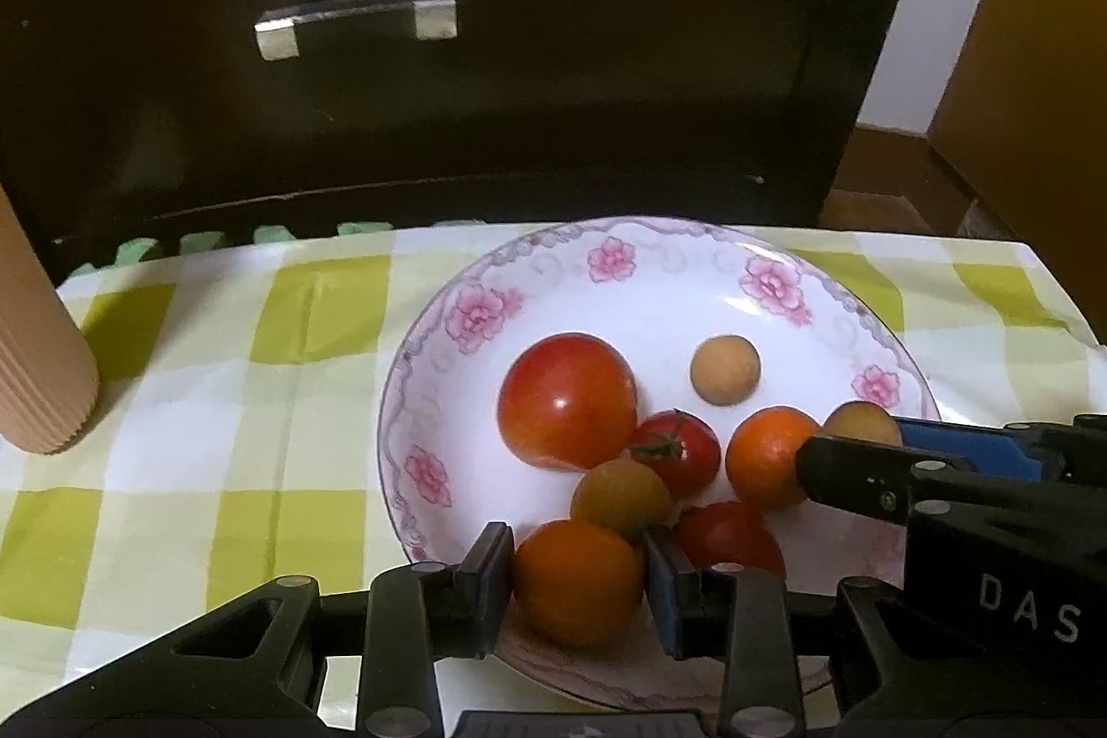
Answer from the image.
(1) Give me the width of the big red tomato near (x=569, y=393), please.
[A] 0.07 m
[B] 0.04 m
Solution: [B] 0.04 m
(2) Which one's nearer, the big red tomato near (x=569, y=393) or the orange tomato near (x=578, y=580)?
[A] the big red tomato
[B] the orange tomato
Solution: [B] the orange tomato
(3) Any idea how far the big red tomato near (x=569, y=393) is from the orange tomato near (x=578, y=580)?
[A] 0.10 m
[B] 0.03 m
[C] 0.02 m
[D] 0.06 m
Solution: [D] 0.06 m
